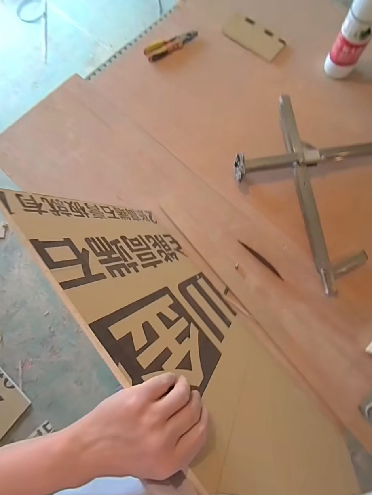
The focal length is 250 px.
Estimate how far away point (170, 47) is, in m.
0.838
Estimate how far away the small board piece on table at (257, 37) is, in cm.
84.9
